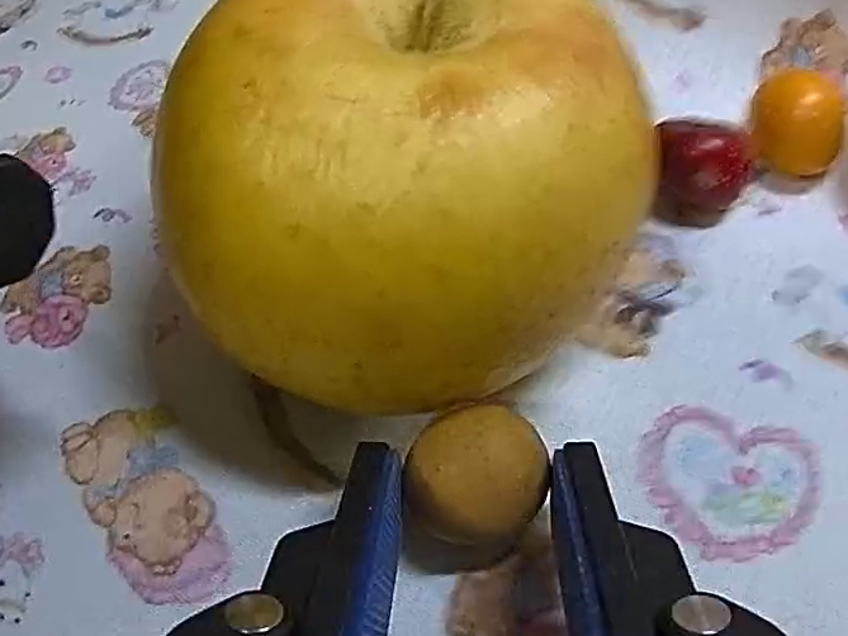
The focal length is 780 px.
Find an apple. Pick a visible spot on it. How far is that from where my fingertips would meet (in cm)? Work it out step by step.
Where the fingertips would meet: pixel (482, 479), depth ~ 12.9 cm
Apple: pixel (401, 170), depth ~ 10.1 cm
Forward = object depth - fingertip depth = 10.1 - 12.9 = -2.8 cm
Right of the fingertips ~ -1.1 cm
Down from the fingertips ~ -4.9 cm
Straight-line distance = sqrt(forward**2 + right**2 + down**2) = sqrt((-2.8)**2 + (-1.1)**2 + (-4.9)**2) = 5.7 cm
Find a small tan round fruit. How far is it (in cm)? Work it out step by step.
Pixel: (475, 471)
Opposite edges: (435, 538), (520, 415)
Apparent size = sqrt((520 - 435)**2 + (538 - 415)**2) = 150 px
Real size ~ 2.5 cm
Distance from the camera = focal length * real size / apparent size = 780 * 2.5 / 150 = 13.0 cm
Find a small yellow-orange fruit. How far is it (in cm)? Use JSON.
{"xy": [796, 120], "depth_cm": 18.0}
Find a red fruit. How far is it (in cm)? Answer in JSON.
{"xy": [702, 170], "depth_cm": 17.2}
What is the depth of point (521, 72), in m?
0.108
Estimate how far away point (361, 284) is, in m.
0.104
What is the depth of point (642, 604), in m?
0.081
